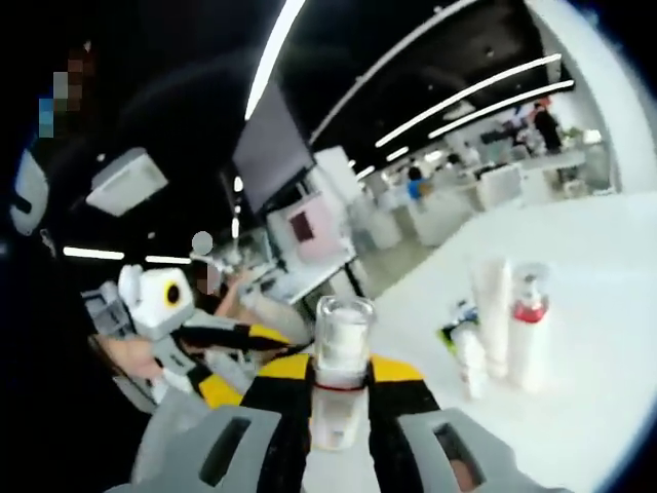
| depth reading for the point at 326,423 (cm) | 10 |
| the point at 436,354 depth estimate (cm) | 33 |
| sensor-to-point at 402,331 distance (cm) | 44 |
| measured depth of the point at 232,142 (cm) | 259 |
| shallower of the point at 353,280 and the point at 224,87 | point at 353,280 |
| line length the point at 509,255 to the point at 224,87 (cm) | 276 |
| line length the point at 402,331 to the point at 353,280 (cm) | 48 |
